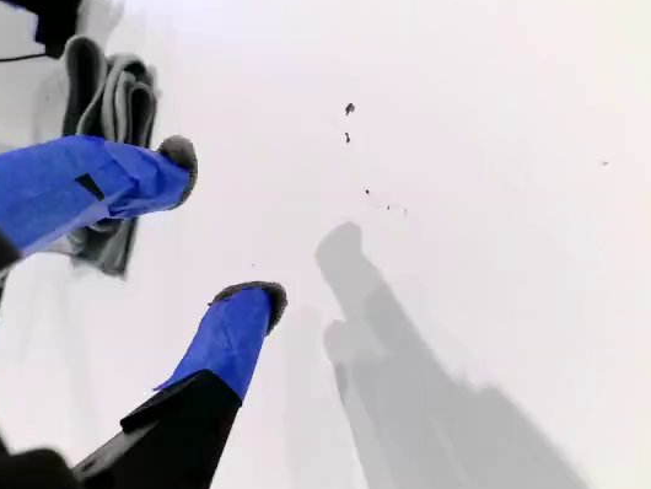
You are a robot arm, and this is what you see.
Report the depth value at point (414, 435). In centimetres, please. 12.6
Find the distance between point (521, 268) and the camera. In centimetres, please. 10.9
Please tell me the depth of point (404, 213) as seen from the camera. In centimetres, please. 13.5
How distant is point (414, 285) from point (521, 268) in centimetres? 2.7
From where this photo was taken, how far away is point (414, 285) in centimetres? 13.0
